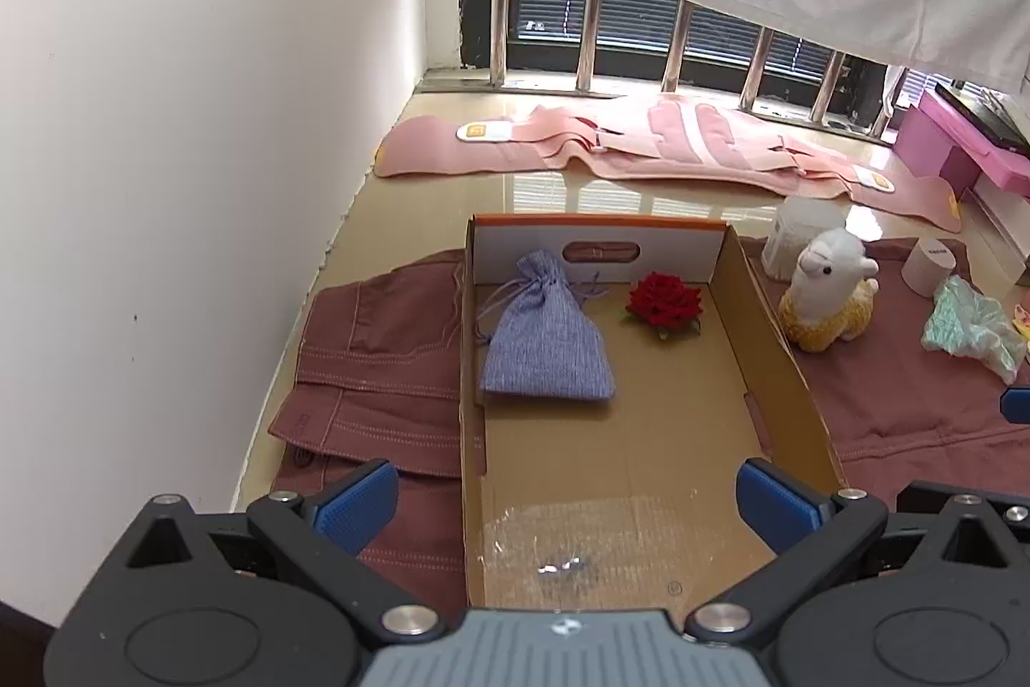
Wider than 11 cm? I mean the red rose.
no

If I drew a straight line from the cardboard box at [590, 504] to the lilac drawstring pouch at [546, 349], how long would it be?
It comes to 11.3 cm.

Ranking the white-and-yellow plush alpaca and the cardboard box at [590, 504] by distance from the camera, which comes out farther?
I think the white-and-yellow plush alpaca.

